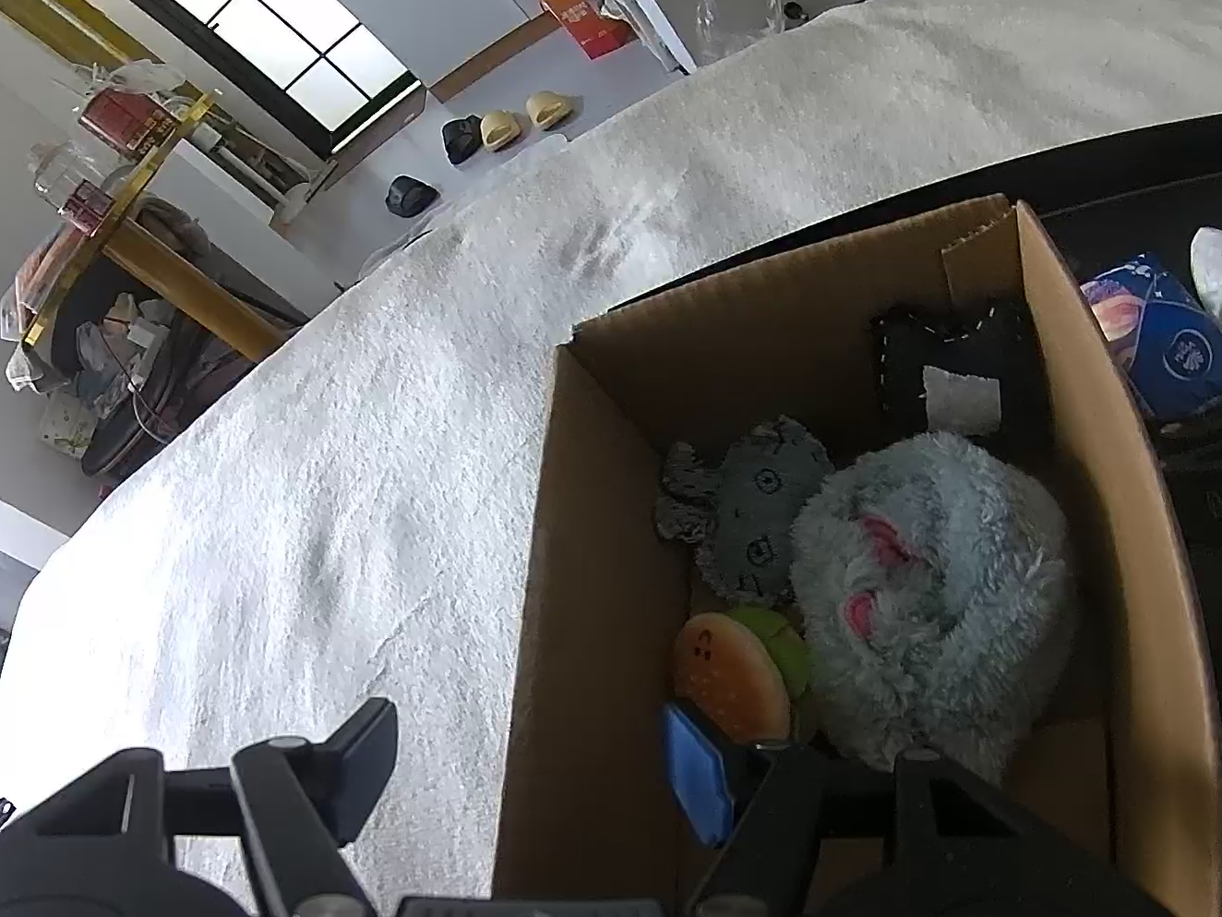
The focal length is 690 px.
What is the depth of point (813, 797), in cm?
8.1
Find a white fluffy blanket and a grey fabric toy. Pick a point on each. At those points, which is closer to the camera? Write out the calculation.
White fluffy blanket: at (319, 506), depth ≈ 42.8 cm
Grey fabric toy: at (753, 506), depth ≈ 19.9 cm
Depths: 19.9 < 42.8
Closer: grey fabric toy
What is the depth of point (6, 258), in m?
1.084
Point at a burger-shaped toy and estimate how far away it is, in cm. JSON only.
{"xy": [735, 681], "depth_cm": 16.4}
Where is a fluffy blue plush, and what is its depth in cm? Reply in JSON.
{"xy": [928, 598], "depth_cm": 13.0}
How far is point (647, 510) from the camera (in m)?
0.208
